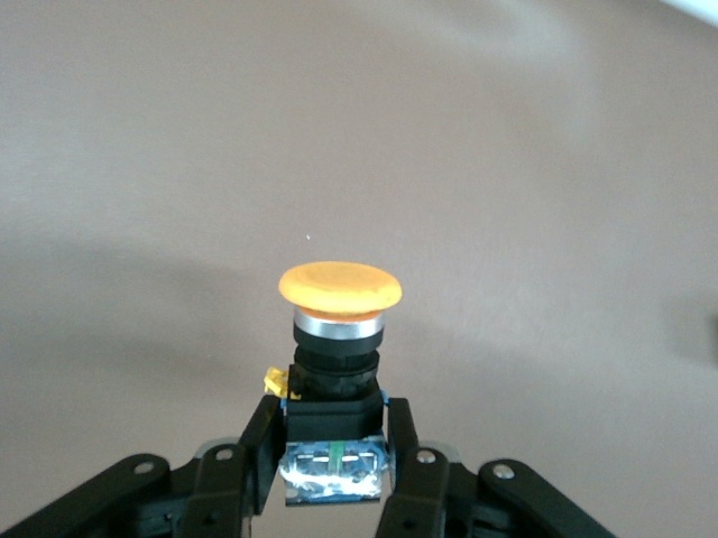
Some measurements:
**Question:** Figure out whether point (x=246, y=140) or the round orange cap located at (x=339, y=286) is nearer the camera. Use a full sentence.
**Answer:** The round orange cap located at (x=339, y=286) and point (x=246, y=140) differ in depth, and the closer of them is the round orange cap located at (x=339, y=286).

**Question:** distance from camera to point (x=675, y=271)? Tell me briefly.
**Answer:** The camera is separated from point (x=675, y=271) by 0.38 meters.

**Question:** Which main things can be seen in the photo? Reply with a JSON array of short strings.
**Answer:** ["push button with switch body", "black gripper", "plain grey surface"]

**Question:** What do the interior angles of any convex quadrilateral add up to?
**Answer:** They add up to 360 degrees.

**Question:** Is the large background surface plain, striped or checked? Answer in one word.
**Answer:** Plain

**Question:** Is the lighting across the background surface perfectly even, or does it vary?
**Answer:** It varies, with soft shadows and lighter patches across the surface.

